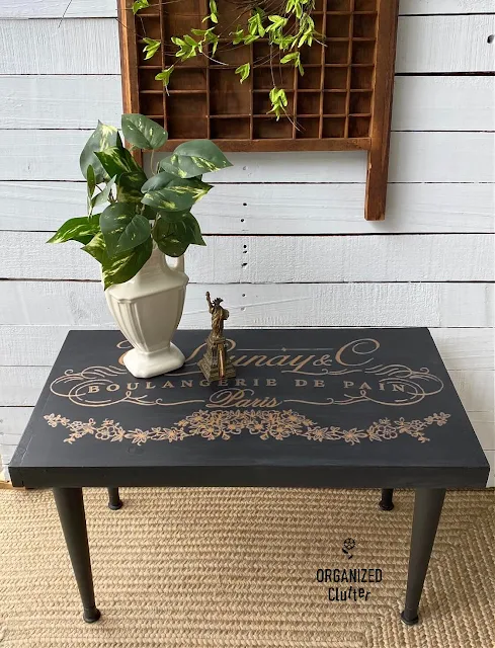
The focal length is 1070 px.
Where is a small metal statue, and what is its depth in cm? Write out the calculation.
Position in the image: (217, 345)
Opposite edges: (217, 298), (217, 380)
Apparent span = 380 - 298 = 82 px
True span: about 15.4 cm
Distance from the camera = focal length * true span / apparent span = 1070 * 15.4 / 82 = 201.0 cm
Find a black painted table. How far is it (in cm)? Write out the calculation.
Position in the image: (256, 425)
Opposite edges: (25, 433), (471, 425)
Apparent span = sqrt((471 - 25)^2 + (433 - 425)^2) = 446 px
True span: about 80.1 cm
Distance from the camera = focal length * true span / apparent span = 1070 * 80.1 / 446 = 192.2 cm
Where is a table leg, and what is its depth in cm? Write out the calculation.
Position in the image: (77, 546)
Opposite edges: (66, 488), (92, 622)
Apparent span = sqrt((92 - 66)^2 + (622 - 488)^2) = 136 px
True span: about 24.9 cm
Distance from the camera = focal length * true span / apparent span = 1070 * 24.9 / 136 = 195.9 cm
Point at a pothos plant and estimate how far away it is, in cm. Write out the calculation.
Position in the image: (139, 197)
Opposite edges: (98, 260), (191, 141)
Apparent span = sqrt((191 - 98)^2 + (260 - 141)^2) = 151 px
True span: about 26.1 cm
Distance from the camera = focal length * true span / apparent span = 1070 * 26.1 / 151 = 184.9 cm
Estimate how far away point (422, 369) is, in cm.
205.4
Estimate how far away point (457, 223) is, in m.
2.167
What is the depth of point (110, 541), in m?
2.257
